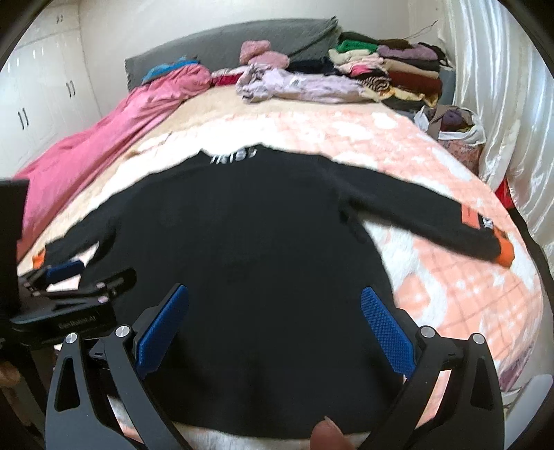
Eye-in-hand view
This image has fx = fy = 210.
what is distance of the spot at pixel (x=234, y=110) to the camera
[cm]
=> The depth is 74.6 centimeters.
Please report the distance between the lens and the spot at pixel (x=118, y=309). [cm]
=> I'd say 19.2 centimeters.
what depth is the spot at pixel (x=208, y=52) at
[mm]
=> That's 1418 millimeters.
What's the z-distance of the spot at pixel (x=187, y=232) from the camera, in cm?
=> Somewhere near 27.3 centimeters.
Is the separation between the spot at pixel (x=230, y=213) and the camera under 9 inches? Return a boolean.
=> False
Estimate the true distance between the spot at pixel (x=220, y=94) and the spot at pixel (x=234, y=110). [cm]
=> Straight line: 55.3 centimeters.
